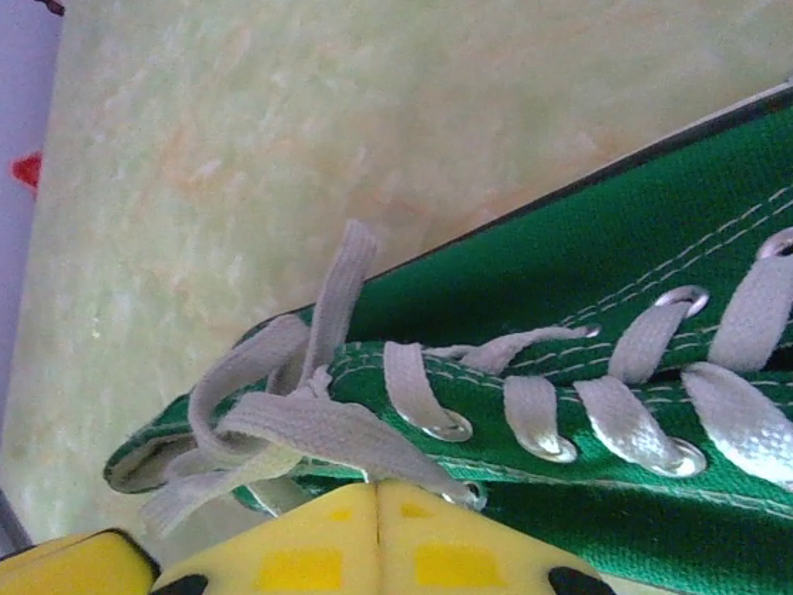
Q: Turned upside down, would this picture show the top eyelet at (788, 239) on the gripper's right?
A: no
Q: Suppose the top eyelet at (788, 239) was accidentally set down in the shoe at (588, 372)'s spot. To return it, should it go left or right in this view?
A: right
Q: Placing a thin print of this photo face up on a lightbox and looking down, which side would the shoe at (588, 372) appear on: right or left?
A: right
